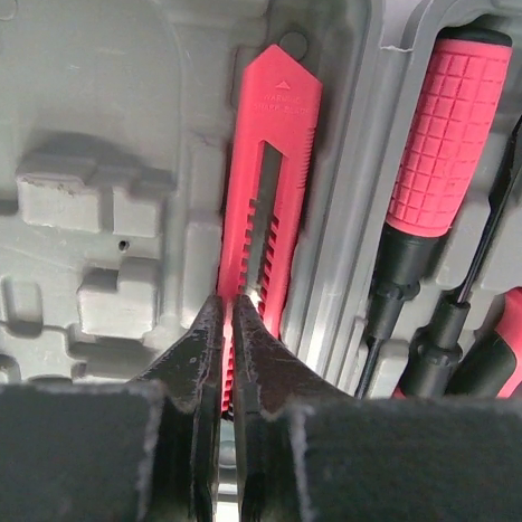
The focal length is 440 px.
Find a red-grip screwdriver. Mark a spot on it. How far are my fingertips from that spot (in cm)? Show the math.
Where the fingertips would meet: at (226, 303), depth: about 14.9 cm
Red-grip screwdriver: at (464, 83), depth: about 10.9 cm
Forward = object depth - fingertip depth = 10.9 - 14.9 = -4.0 cm
Right of the fingertips: about 6.1 cm
Down from the fingertips: about -6.0 cm
Straight-line distance = sqrt(forward^2 + right^2 + down^2) = sqrt((-4.0)^2 + 6.1^2 + (-6.0)^2) = 9.4 cm
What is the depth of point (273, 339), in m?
0.102
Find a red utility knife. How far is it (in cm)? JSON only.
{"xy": [280, 96], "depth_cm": 12.0}
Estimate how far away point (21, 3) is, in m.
0.121
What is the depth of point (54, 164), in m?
0.134
